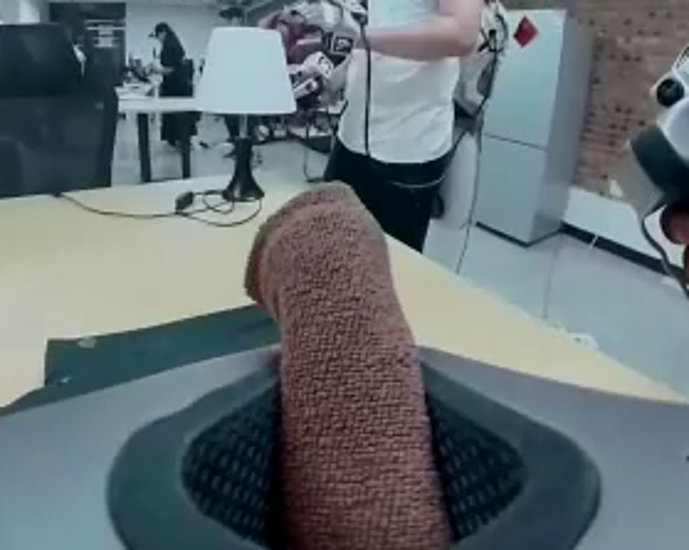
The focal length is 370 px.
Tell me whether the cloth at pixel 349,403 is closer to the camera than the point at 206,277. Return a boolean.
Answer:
true
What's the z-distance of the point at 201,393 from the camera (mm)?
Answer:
Roughly 83 millimetres.
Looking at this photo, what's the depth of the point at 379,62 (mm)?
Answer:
764 millimetres.
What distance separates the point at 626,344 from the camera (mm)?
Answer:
That's 1558 millimetres.
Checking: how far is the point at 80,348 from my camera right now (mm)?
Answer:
Looks like 348 millimetres.
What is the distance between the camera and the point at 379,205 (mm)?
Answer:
Close to 937 millimetres.
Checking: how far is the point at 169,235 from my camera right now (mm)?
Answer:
Roughly 620 millimetres.
